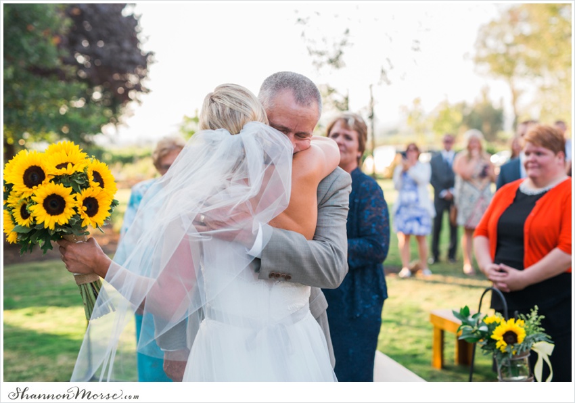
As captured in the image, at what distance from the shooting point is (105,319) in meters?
2.11

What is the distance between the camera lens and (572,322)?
3.34 metres

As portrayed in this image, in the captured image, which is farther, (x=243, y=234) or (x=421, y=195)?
(x=421, y=195)

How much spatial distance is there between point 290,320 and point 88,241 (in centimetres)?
86

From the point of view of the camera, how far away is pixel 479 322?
10.6ft

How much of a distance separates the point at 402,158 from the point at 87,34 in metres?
11.8

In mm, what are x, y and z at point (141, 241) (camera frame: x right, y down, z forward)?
(-546, 151, 1947)

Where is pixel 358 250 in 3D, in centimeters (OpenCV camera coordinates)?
(43, 30, 318)

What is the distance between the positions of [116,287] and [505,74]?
138 feet

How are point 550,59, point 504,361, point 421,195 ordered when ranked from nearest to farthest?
point 504,361 → point 421,195 → point 550,59

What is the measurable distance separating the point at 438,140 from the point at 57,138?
4061 centimetres

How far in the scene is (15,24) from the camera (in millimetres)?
9398

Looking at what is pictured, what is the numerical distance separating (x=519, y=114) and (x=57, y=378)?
148ft

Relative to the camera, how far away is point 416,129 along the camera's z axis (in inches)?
1407

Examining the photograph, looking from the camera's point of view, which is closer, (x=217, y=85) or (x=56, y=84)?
(x=217, y=85)

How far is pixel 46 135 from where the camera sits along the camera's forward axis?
10.2 m

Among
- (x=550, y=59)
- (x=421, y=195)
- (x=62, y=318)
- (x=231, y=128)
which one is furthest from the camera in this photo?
(x=550, y=59)

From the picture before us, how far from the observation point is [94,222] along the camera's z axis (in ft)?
6.52

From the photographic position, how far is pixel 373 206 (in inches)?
130

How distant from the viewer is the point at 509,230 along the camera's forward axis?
383cm

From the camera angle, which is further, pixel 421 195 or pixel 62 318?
pixel 421 195

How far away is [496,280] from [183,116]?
3.76 m

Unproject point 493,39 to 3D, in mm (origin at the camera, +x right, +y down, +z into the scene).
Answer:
(15389, -12104, 38844)
